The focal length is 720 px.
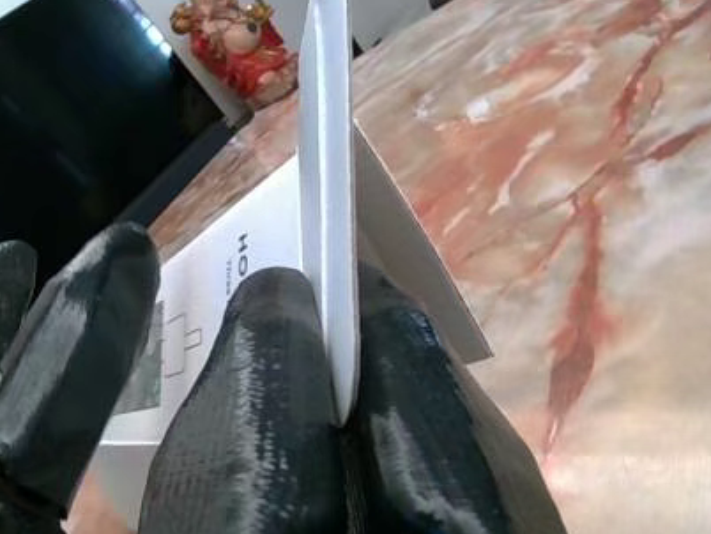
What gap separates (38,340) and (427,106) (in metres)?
0.531

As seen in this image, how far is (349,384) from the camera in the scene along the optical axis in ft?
0.223

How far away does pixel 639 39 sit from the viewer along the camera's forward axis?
45.1cm

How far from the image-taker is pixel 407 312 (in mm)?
76

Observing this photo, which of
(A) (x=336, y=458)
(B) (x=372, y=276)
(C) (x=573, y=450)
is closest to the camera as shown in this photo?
(A) (x=336, y=458)

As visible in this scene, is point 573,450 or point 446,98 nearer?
point 573,450

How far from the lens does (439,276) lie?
0.491 feet

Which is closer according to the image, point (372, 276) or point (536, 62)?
point (372, 276)

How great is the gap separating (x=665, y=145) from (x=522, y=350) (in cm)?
12.7

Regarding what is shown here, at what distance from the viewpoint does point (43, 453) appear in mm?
140

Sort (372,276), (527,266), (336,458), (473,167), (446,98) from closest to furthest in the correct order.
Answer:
(336,458) < (372,276) < (527,266) < (473,167) < (446,98)

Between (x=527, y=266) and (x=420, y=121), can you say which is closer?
(x=527, y=266)

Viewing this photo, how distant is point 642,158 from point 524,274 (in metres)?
0.079

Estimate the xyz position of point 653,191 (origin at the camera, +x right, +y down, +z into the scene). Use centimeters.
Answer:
(12.5, -3.1, 32.0)

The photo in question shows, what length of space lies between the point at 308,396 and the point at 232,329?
0.013 metres

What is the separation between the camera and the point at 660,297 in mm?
267

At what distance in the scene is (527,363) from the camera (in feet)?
0.922

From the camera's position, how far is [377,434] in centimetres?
6.3

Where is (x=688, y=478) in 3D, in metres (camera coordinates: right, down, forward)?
(0.090, 0.058, 0.202)

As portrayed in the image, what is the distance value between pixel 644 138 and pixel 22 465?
0.316 m

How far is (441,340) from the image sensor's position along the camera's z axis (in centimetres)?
7.5

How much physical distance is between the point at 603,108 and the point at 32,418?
35.4cm

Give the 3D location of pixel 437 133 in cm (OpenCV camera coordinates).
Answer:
(6.1, -10.0, 55.8)
